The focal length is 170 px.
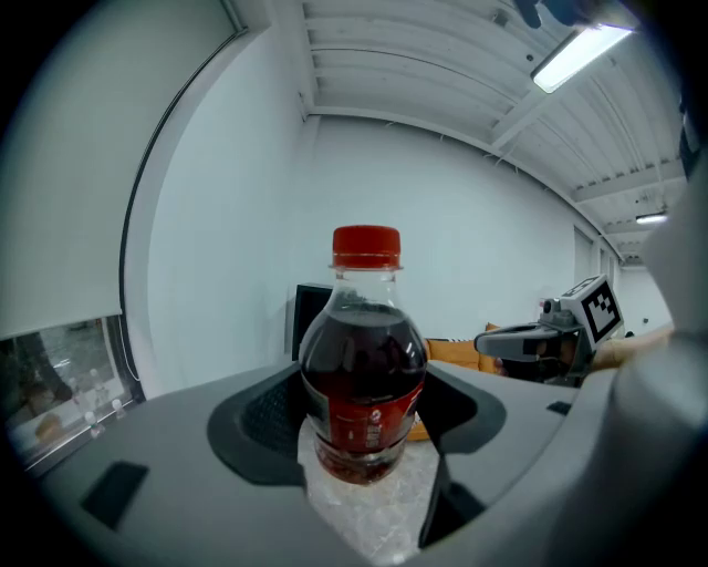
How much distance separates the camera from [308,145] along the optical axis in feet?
4.228

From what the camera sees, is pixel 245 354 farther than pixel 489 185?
No

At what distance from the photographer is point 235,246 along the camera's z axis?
81.4 centimetres

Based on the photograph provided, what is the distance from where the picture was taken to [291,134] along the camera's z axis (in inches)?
44.11

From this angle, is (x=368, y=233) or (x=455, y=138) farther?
(x=455, y=138)

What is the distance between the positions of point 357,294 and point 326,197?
149.3 cm

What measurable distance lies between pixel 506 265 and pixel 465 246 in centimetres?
59.3

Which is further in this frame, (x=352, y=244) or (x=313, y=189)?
(x=313, y=189)

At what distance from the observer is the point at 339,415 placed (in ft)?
0.260

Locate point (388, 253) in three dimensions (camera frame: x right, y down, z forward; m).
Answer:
(0.017, -0.015, 0.085)

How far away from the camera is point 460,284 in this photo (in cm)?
142.7

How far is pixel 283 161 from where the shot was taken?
113.5cm

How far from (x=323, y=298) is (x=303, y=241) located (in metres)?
0.573

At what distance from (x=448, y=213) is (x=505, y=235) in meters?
0.754

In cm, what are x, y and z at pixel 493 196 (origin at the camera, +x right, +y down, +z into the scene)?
(151.1, -93.5, 140.3)

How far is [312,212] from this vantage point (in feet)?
4.451

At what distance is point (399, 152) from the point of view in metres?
1.359
